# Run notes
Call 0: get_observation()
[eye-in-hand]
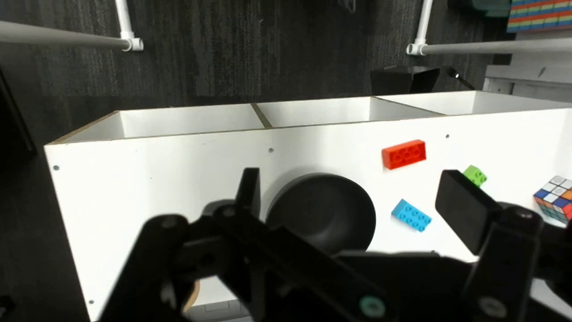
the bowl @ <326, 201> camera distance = 52.7 cm.
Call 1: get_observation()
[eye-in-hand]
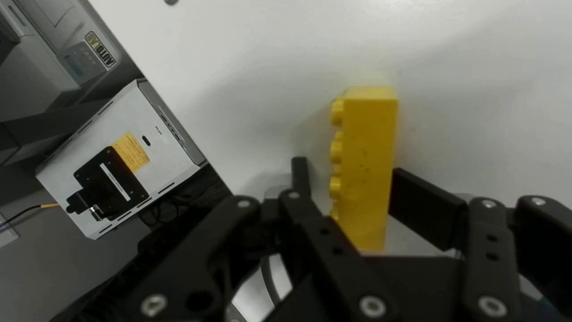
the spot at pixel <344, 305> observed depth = 6.8 cm.
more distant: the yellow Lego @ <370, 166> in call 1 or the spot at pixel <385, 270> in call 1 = The yellow Lego @ <370, 166> in call 1.
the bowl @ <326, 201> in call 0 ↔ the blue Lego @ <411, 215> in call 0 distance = 15.8 cm.
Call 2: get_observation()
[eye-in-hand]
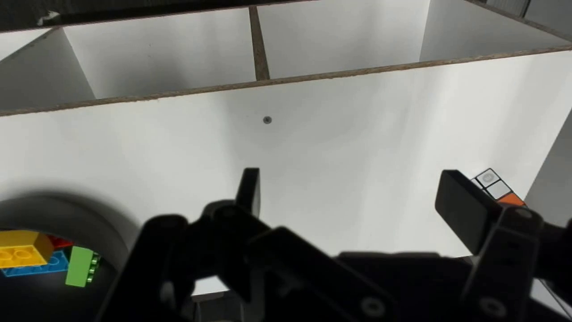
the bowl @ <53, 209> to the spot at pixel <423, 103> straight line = 35.2 cm.
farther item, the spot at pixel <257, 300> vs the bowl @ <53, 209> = The bowl @ <53, 209>.
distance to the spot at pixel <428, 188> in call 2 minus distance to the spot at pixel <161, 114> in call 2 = 9.4 cm.
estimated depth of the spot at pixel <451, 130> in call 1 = 14.5 cm.
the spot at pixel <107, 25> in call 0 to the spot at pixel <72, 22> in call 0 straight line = 11.1 cm.
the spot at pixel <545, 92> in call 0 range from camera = 126.5 cm.
